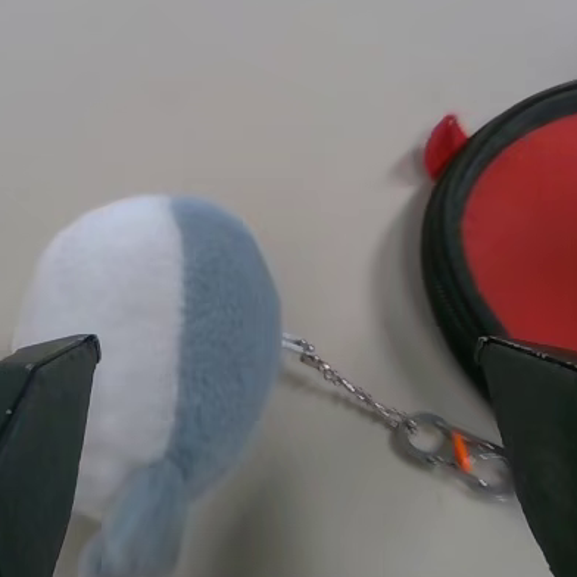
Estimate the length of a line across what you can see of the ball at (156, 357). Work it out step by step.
Real size ≈ 7.4 cm
Edges: (110, 203), (198, 498)
Size in pixels = √((198 − 110)² + (498 − 203)²) = 308 px
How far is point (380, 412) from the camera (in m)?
0.17
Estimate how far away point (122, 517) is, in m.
0.11
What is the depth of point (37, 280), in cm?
14.2
